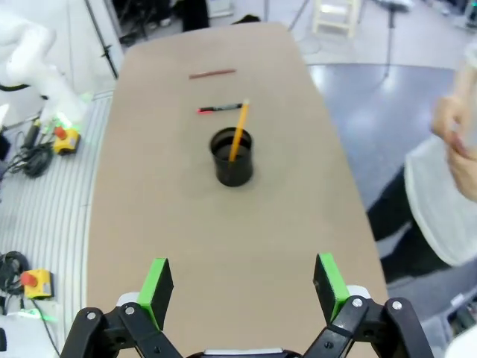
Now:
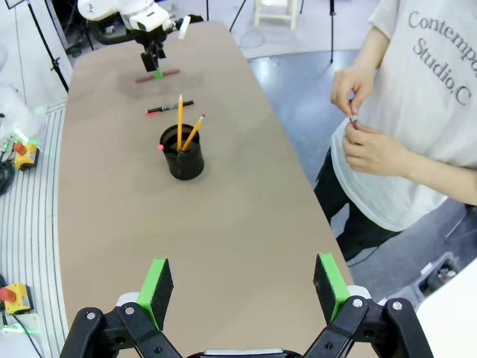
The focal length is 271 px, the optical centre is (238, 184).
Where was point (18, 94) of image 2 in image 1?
[64, 77]
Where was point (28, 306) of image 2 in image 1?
[49, 294]
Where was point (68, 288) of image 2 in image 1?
[93, 284]
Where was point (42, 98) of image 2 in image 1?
[91, 84]
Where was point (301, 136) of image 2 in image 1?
[351, 150]
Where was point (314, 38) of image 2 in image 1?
[371, 50]
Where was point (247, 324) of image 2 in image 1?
[277, 349]
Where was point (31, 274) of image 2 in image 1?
[57, 261]
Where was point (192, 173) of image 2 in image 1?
[240, 180]
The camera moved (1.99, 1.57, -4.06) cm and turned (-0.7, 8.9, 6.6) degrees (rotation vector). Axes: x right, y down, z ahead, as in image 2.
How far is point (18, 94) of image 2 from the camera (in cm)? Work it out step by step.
Match in image 1: (64, 77)
Lens distortion: too large to triangulate
Depth by eye ≈ 69.8 cm
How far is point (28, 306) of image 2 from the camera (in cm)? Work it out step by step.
Match in image 1: (49, 294)
Lens distortion: too large to triangulate
Depth by eye ≈ 52.2 cm
